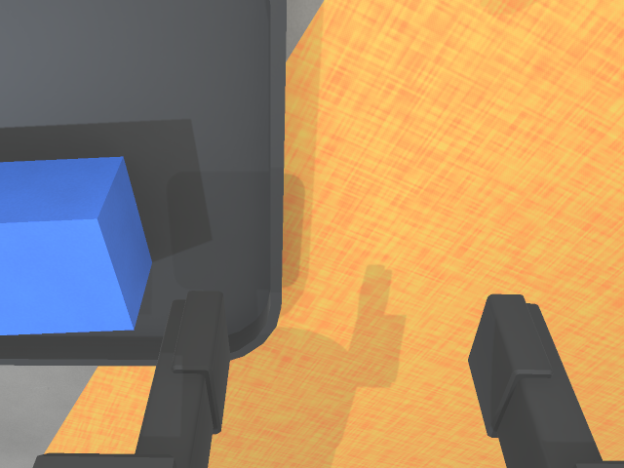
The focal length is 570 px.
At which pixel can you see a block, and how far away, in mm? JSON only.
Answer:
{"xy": [14, 248], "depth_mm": 167}

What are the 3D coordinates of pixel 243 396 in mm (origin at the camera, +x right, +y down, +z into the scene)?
(-34, 79, 279)

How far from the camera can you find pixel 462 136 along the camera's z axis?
7.57 inches

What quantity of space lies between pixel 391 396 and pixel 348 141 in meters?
0.146

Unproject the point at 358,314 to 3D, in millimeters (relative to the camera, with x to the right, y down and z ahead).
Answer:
(20, 34, 245)

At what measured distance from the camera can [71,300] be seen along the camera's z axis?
181 millimetres

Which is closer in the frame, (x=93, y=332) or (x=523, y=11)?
(x=523, y=11)

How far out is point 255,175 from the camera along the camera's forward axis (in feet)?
0.638

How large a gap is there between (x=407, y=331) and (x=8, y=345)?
0.171m

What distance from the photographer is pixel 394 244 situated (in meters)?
0.221

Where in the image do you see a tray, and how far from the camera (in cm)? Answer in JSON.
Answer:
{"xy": [102, 103], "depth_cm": 17.6}

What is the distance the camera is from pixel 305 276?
23.0 cm

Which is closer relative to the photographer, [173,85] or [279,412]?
[173,85]

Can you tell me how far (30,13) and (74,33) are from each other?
0.012 metres

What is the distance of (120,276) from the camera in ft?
0.588

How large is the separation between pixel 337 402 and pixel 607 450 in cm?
15.9

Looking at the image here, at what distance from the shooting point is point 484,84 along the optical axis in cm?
18.1

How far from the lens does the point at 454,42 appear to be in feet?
0.564
